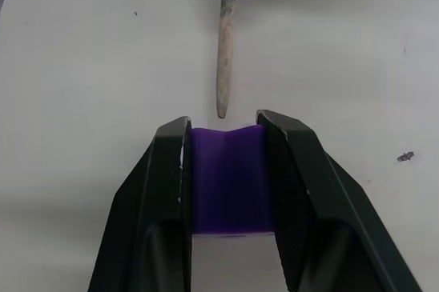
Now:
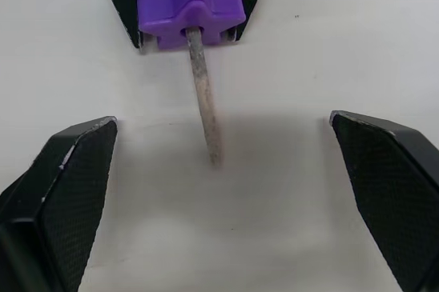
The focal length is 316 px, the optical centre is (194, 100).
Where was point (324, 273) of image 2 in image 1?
out of view
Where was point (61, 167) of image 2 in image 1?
on the gripper
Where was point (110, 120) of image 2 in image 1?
on the gripper
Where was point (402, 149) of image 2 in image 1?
on the gripper
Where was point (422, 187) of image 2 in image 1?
on the gripper
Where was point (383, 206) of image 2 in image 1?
on the gripper
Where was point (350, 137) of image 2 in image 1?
on the gripper
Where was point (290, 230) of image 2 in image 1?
out of view
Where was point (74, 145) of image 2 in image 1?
on the gripper
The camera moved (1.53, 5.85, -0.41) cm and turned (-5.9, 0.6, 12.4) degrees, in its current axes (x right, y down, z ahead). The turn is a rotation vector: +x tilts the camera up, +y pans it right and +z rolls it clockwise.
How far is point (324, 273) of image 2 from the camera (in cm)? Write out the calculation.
In image 1: out of view, so can't triangulate
Depth: about 9.6 cm
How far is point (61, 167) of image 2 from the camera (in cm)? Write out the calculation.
In image 1: it moves with the camera, so can't triangulate
Depth: about 6.5 cm
